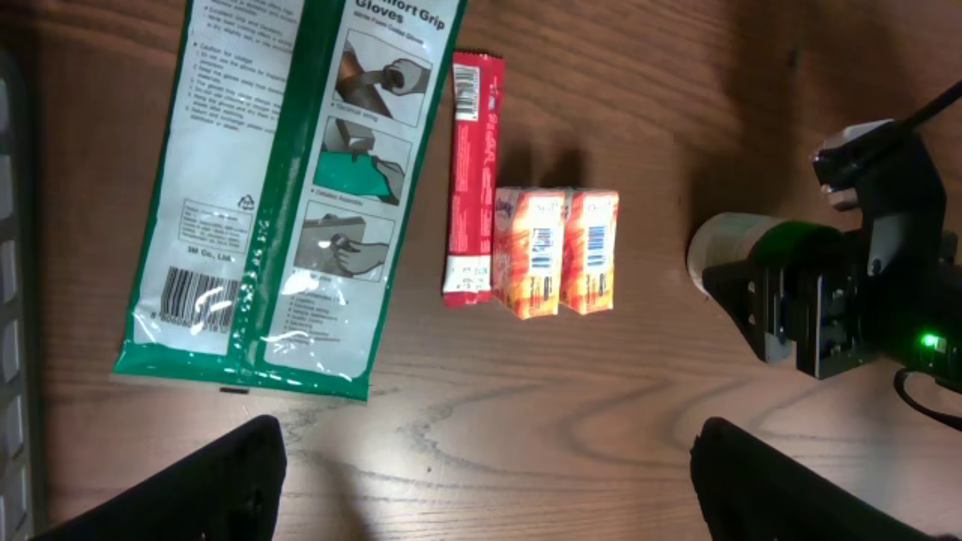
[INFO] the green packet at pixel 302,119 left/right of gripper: Left
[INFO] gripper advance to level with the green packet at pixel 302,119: 20.1cm
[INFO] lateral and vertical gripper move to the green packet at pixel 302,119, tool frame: Left: 9.8cm, up: 3.0cm
